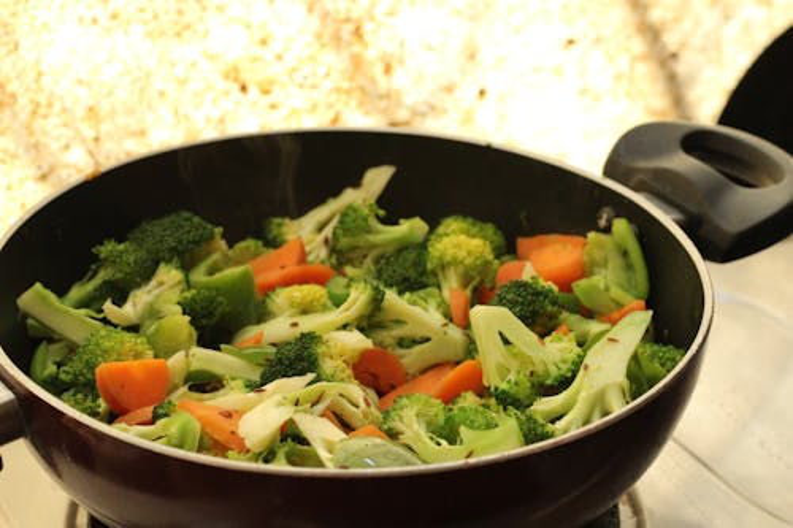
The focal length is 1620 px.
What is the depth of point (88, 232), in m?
0.622
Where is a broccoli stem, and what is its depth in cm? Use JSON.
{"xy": [57, 314], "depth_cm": 57.6}
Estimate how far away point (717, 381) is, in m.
0.685
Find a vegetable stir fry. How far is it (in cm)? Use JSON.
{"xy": [351, 333], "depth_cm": 56.7}
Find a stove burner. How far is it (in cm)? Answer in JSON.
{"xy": [609, 519], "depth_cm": 57.8}
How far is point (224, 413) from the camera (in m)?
0.518
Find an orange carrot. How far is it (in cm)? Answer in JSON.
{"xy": [294, 276], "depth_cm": 62.2}
